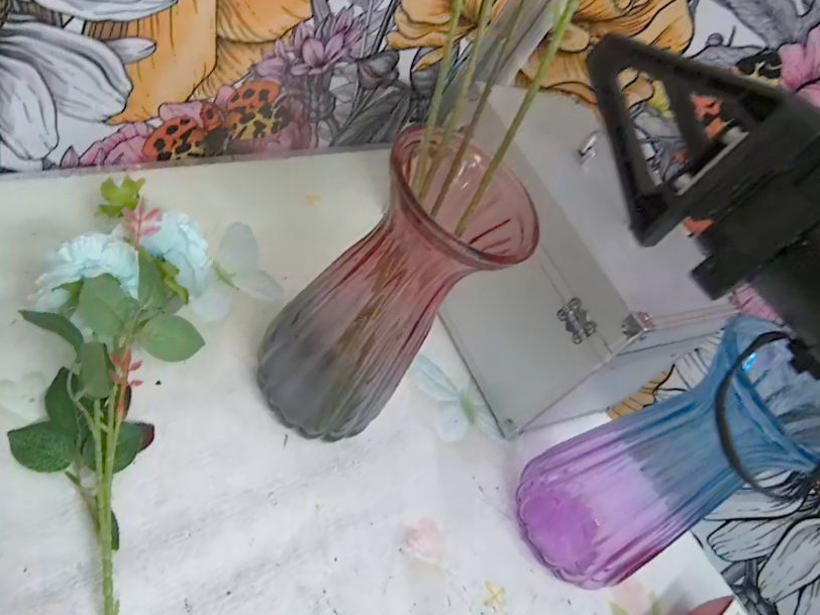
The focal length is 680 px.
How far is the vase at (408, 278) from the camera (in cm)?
45.3
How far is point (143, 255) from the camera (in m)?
0.485
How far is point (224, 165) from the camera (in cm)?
65.4
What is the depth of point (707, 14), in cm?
62.2
